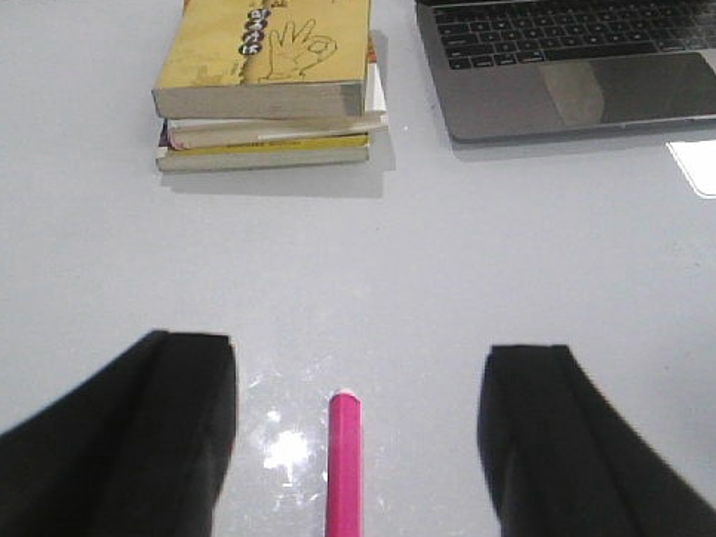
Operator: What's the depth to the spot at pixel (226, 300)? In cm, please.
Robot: 44.4 cm
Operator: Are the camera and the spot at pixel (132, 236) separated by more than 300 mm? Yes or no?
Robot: Yes
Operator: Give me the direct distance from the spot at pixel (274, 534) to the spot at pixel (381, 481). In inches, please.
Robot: 2.2 in
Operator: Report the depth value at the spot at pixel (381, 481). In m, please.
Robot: 0.363 m
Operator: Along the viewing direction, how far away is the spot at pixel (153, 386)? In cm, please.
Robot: 10.1 cm
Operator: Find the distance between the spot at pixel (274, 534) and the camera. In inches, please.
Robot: 13.7 in
